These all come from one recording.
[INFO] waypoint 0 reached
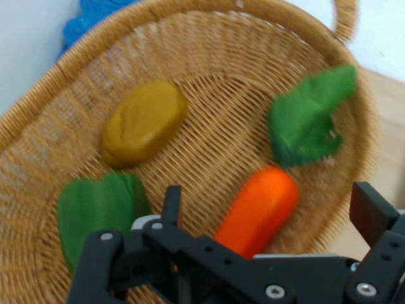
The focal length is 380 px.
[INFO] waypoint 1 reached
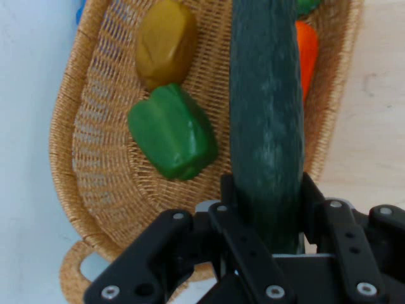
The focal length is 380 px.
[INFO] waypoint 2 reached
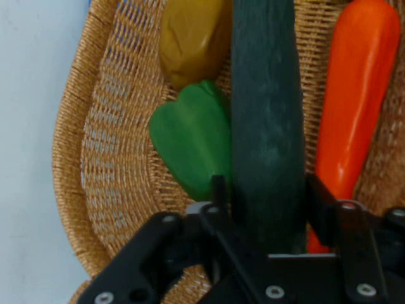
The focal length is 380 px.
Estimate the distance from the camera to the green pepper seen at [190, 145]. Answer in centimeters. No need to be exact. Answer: 26
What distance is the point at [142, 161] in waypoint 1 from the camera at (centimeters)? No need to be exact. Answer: 41
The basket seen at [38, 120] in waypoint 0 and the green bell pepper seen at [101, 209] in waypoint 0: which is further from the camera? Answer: basket
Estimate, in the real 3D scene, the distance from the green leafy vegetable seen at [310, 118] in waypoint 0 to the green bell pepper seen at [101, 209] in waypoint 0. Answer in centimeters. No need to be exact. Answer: 17
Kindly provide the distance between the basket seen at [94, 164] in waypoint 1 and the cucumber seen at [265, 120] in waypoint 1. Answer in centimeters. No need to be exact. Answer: 28
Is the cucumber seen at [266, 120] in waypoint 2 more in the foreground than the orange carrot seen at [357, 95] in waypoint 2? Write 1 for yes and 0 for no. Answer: 1
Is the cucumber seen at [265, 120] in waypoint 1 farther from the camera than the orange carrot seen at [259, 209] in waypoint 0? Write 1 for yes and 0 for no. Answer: 0
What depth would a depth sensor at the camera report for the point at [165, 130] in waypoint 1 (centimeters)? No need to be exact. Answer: 33
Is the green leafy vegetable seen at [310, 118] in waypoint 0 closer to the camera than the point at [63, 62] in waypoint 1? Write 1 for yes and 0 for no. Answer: 1
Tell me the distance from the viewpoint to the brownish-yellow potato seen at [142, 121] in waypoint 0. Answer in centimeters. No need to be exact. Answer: 31
